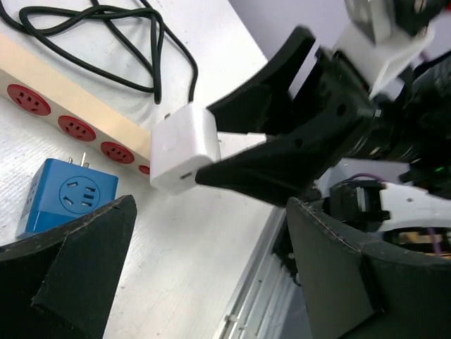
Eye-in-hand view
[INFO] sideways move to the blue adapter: left by 116mm
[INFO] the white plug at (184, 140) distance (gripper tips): 73mm
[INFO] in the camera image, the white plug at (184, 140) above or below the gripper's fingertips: above
